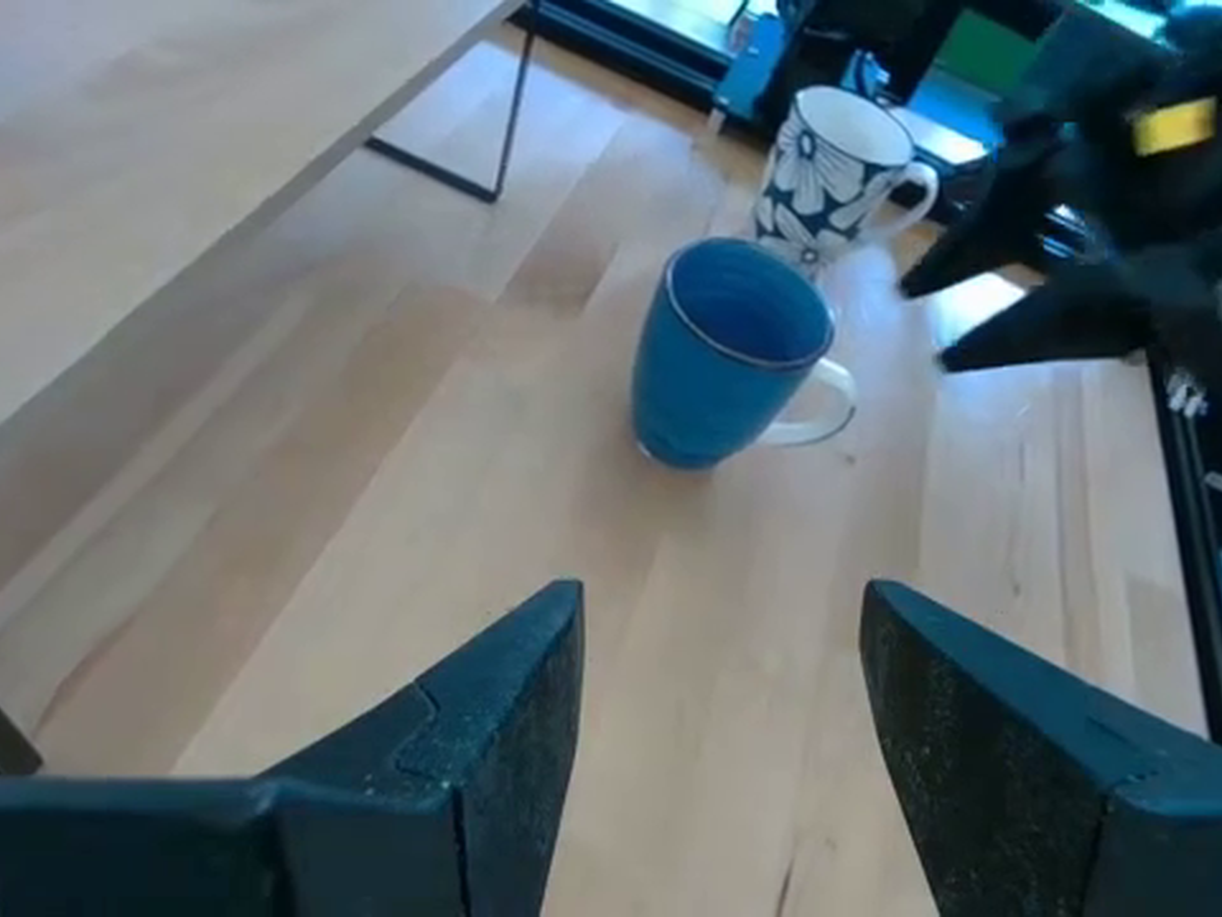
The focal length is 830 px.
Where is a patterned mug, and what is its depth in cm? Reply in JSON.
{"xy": [843, 151], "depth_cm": 51.7}
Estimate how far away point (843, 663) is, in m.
0.418
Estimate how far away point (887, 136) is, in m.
0.541
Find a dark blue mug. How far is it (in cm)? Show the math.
Location: (742, 319)
Edges: (704, 240), (752, 441)
Apparent span = sqrt((752 - 704)**2 + (441 - 240)**2) = 207 px
Actual span ~ 10.6 cm
Depth = focal length * actual span / apparent span = 830 * 10.6 / 207 = 42.5 cm
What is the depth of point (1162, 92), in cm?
31.0
